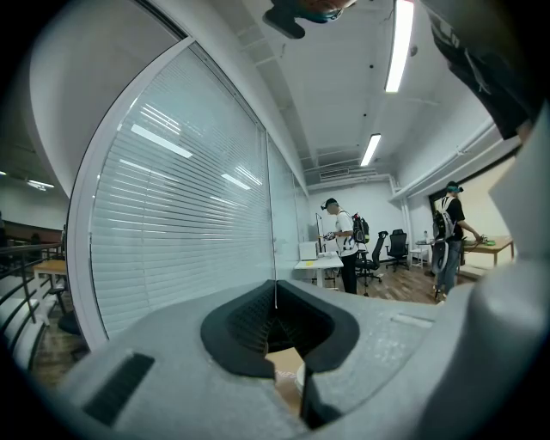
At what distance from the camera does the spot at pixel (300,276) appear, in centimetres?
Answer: 191.9 centimetres
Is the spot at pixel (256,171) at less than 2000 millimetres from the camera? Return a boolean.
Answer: True
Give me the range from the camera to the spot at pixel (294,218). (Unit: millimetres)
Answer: 1978 millimetres
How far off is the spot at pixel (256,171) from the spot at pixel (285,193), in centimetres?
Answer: 76.7 centimetres
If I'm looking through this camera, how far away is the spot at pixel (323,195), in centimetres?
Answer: 419.7 centimetres
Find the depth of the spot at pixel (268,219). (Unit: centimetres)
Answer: 110.5 centimetres
